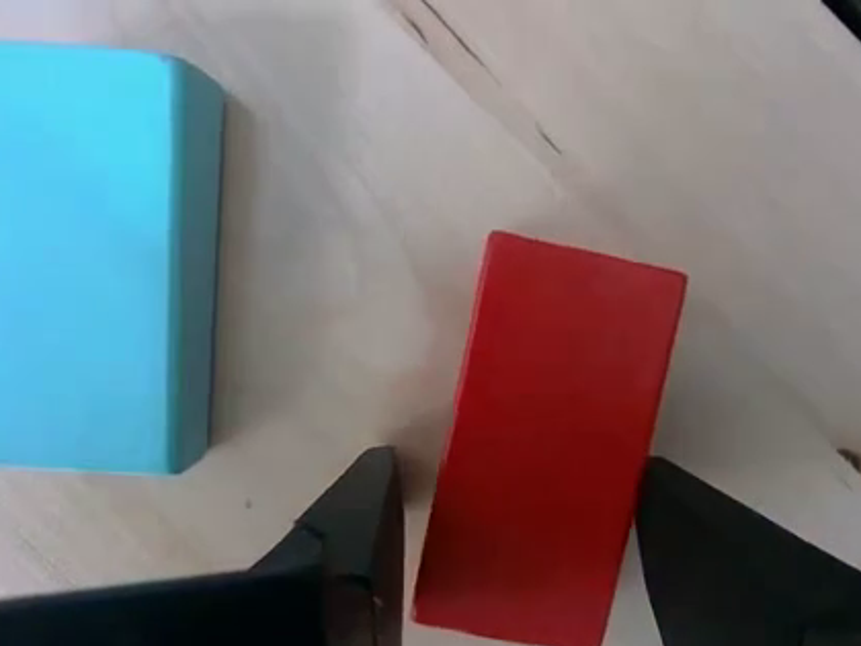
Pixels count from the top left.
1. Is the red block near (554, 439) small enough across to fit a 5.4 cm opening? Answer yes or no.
yes
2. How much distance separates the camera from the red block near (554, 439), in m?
about 0.09 m
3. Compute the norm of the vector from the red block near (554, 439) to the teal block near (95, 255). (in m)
about 0.07 m
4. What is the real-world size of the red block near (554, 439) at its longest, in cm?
about 6 cm
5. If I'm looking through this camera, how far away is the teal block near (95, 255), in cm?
about 9 cm
